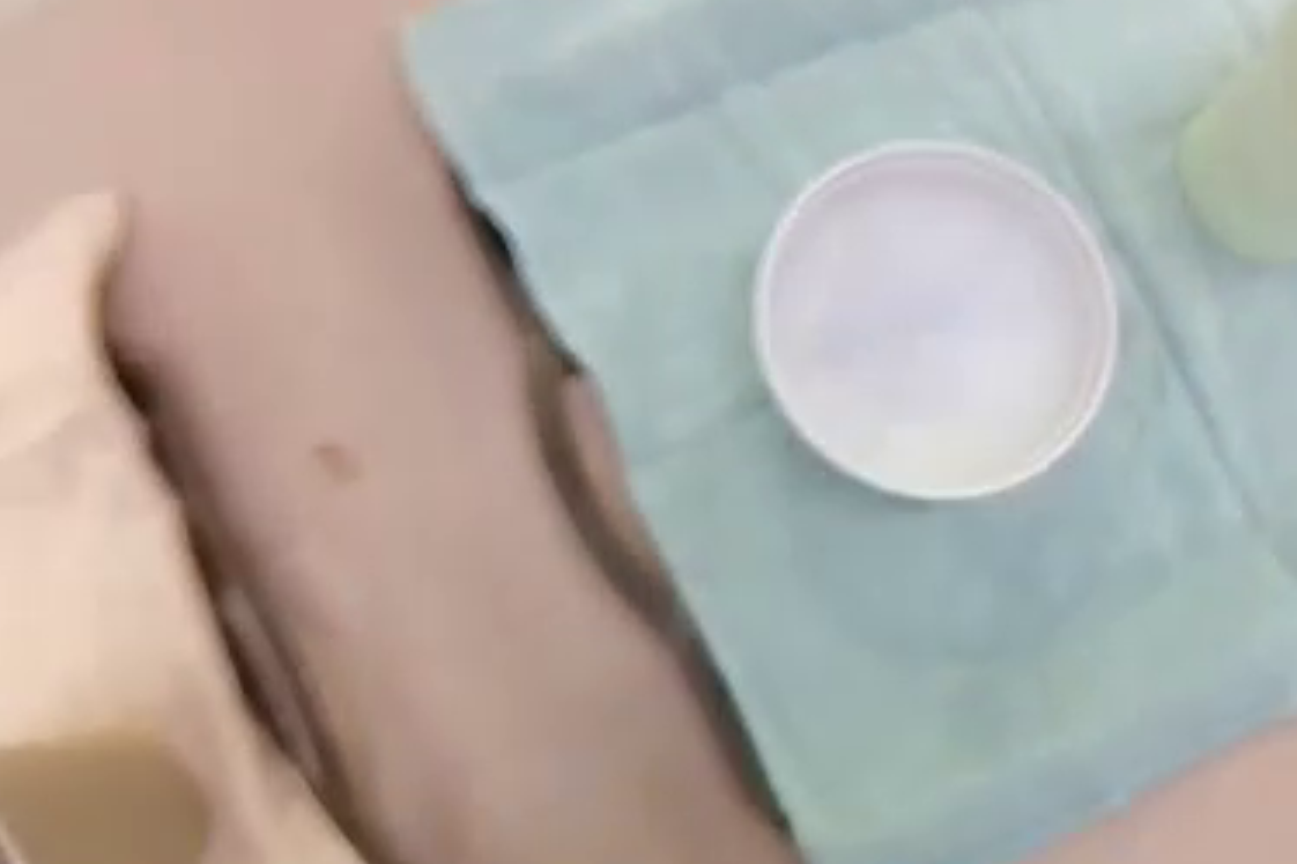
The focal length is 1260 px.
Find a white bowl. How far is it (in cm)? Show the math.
Position in the image: (934, 296)
Endpoints: (757, 320), (1114, 320)
Span in the image = 1114 - 757 = 357 px
Real span ≈ 11.6 cm
Distance from the camera = focal length * real span / span in the image = 1260 * 11.6 / 357 = 40.9 cm
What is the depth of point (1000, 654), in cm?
43.0
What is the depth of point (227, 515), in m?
0.433
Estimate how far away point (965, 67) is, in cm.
42.3
